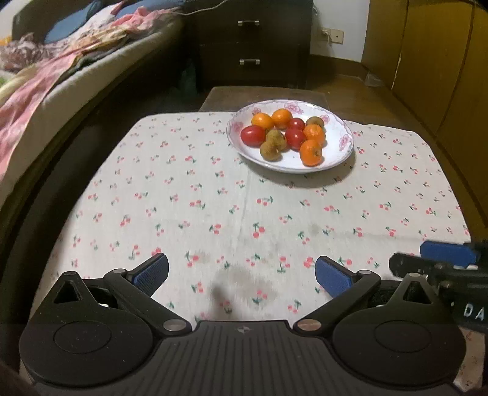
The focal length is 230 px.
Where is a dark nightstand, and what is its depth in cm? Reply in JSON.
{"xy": [243, 41], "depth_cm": 83.0}
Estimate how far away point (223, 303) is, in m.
0.199
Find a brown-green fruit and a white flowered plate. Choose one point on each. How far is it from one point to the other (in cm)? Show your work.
Brown-green fruit: pixel (268, 150), depth: about 29.0 cm
White flowered plate: pixel (339, 139), depth: about 31.5 cm
Gap across the image: about 11.7 cm
Depth gap = 31.5 - 29.0 = 2.5 cm
Straight-line distance = sqrt(gap across the image^2 + depth gap^2) = sqrt(11.7^2 + 2.5^2) = 12.0 cm
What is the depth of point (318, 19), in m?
0.972
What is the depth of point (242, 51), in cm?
86.8
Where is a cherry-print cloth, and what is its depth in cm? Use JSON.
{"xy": [241, 231], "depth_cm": 24.6}
